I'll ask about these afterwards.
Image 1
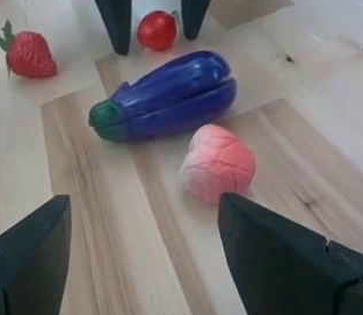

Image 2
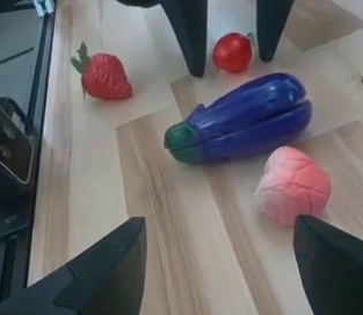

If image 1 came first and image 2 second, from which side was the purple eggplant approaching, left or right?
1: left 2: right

1

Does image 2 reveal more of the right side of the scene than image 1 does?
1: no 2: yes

1

